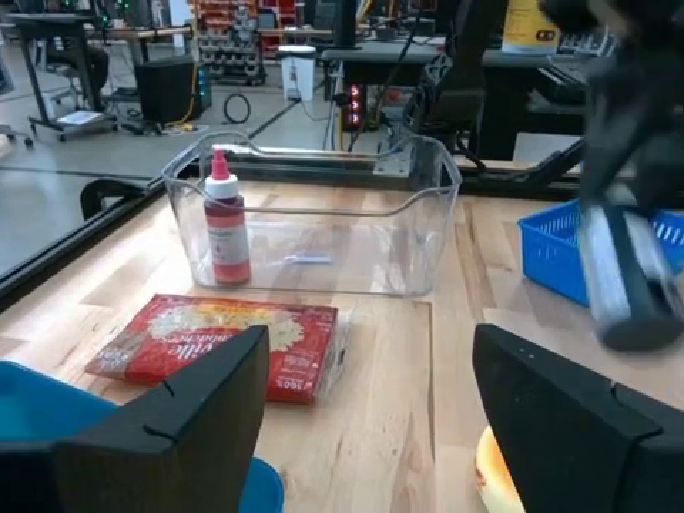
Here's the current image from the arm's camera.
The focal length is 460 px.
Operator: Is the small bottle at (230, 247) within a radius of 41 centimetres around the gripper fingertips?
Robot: Yes.
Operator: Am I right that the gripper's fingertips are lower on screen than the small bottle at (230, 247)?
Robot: Yes.
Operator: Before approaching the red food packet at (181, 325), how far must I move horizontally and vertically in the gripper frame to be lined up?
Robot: The sideways and vertical offset from the gripper's axis to the red food packet at (181, 325) is 12.3 centimetres left and 10.6 centimetres down.
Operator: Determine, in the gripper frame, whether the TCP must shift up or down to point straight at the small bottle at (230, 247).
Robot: For pointing at the small bottle at (230, 247), the required vertical shift in gripper coordinates is down.
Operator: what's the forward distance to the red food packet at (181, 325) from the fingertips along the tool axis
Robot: 20.7 centimetres more.
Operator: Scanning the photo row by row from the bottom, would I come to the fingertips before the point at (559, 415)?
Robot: No.
